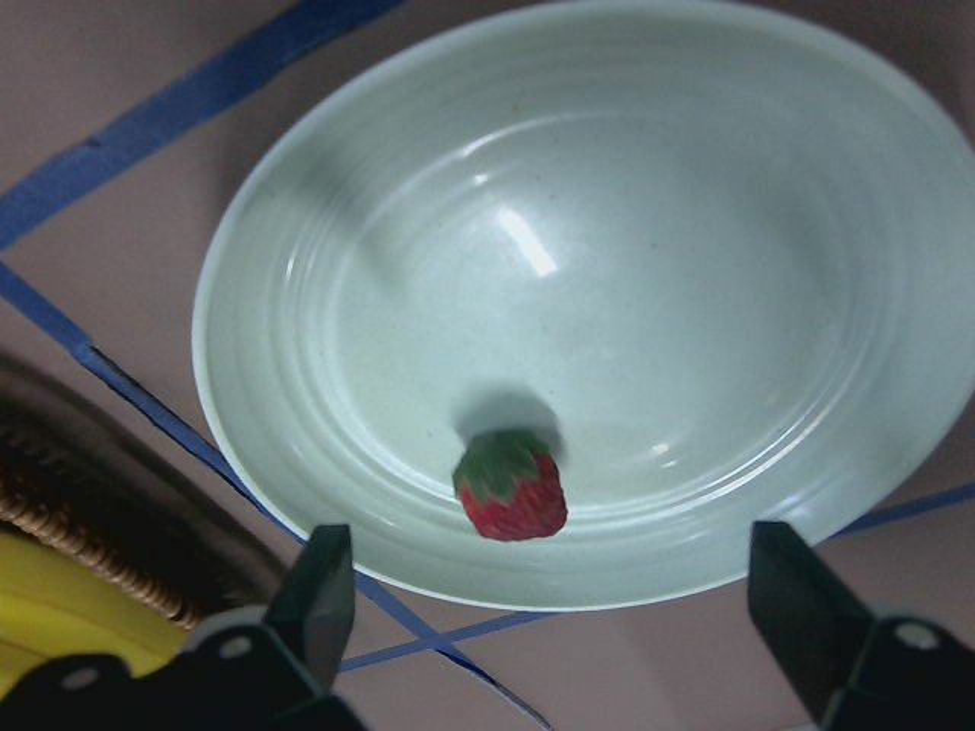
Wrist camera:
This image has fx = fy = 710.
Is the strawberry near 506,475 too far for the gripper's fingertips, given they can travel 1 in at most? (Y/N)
Y
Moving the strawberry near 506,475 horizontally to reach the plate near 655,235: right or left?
right
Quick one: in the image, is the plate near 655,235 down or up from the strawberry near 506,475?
up
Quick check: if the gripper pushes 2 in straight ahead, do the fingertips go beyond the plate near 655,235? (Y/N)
Y
